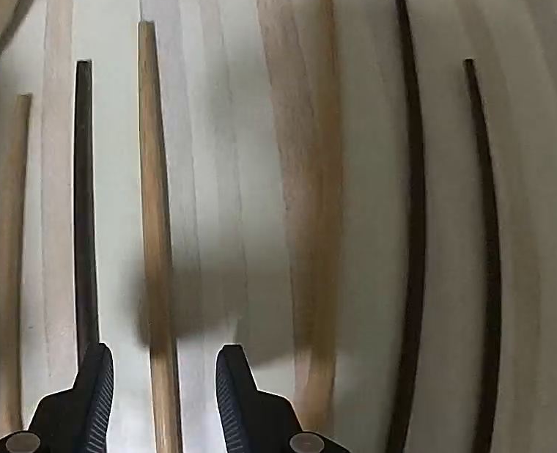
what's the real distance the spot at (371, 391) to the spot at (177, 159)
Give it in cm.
roughly 10.2 cm
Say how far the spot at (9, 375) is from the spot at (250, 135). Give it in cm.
roughly 12.3 cm
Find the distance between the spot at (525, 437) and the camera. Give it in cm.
roughly 14.6 cm
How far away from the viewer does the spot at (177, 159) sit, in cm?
roughly 14.9 cm
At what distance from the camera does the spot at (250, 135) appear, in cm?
roughly 15.1 cm
